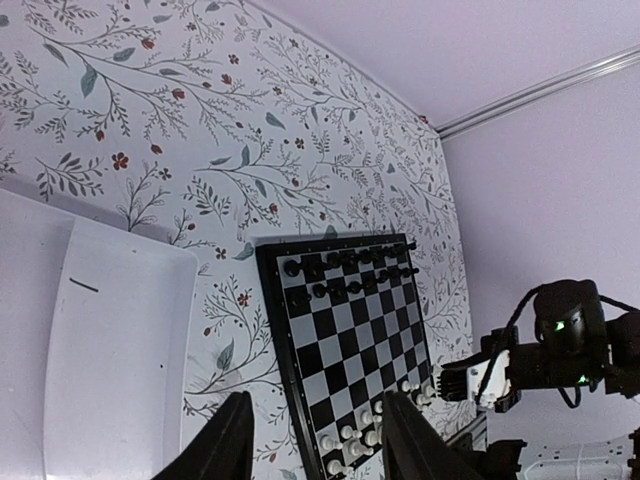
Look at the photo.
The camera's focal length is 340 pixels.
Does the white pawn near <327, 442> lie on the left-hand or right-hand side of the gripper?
Right
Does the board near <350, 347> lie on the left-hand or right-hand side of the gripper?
Right
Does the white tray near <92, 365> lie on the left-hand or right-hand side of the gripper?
Left
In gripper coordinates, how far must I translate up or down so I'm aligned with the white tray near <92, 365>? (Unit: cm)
9.1 cm down
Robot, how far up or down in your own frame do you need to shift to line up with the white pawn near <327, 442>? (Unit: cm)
25.1 cm down
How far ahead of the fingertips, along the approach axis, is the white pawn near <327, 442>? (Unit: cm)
13.1 cm
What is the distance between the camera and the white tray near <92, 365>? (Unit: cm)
20.7 cm
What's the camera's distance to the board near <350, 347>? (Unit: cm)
38.5 cm
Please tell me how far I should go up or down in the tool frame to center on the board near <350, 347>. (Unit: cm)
19.7 cm down
